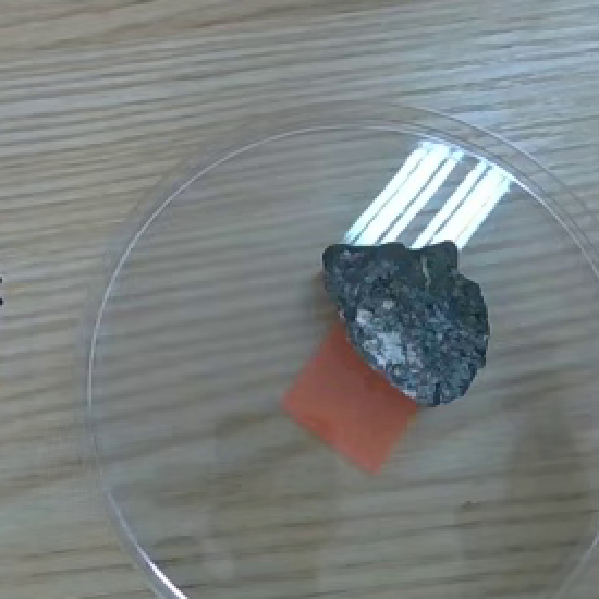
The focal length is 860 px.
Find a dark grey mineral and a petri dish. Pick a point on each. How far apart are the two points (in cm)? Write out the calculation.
Dark grey mineral: pixel (412, 312), depth ≈ 13.9 cm
Petri dish: pixel (321, 569), depth ≈ 13.7 cm
Offset across the image ≈ 4.4 cm
Depth offset = 13.9 - 13.7 = 0.2 cm
Distance = √(offset across the image² + depth offset²) = √(4.4² + 0.2²) = 4.4 cm
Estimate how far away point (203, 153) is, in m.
0.155
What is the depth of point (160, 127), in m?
0.156
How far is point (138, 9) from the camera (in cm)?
16.2
